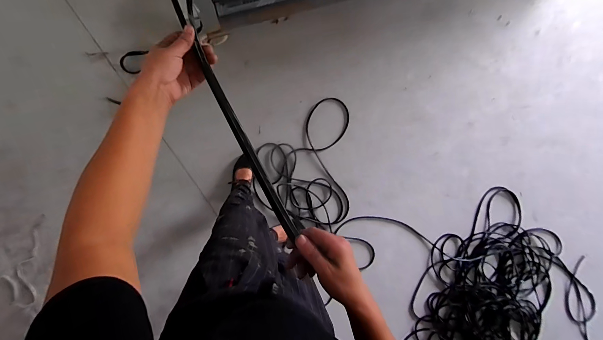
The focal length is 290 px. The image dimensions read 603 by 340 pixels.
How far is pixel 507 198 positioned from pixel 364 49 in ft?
3.69

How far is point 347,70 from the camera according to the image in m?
1.42

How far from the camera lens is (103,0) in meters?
1.27

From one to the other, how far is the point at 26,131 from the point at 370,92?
1.61 m

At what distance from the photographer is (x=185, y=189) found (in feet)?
4.77

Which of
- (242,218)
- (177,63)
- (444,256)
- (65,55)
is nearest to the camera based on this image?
(177,63)

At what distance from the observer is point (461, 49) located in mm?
1527

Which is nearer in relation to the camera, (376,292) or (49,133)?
(49,133)

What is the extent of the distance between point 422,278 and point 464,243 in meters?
0.29

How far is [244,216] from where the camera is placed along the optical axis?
83.9 centimetres

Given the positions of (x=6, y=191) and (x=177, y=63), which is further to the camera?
(x=6, y=191)

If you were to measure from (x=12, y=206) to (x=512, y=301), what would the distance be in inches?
98.73

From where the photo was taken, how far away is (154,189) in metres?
1.34

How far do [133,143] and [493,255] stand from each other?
5.857 feet

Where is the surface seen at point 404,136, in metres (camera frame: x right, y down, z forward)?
(0.546, -0.175, 1.512)

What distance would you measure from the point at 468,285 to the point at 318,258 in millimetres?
1506

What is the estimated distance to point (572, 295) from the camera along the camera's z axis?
64.26 inches

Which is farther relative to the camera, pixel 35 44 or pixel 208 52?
pixel 35 44

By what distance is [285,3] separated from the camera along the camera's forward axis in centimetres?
114.4

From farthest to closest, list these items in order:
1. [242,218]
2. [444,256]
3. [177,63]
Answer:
[444,256], [242,218], [177,63]

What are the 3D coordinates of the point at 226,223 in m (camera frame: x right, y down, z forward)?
(-0.207, 0.146, 0.786)

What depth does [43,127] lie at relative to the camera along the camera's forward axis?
128.6 centimetres

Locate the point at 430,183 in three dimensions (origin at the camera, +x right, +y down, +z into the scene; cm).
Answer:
(67.7, 7.1, 150.5)
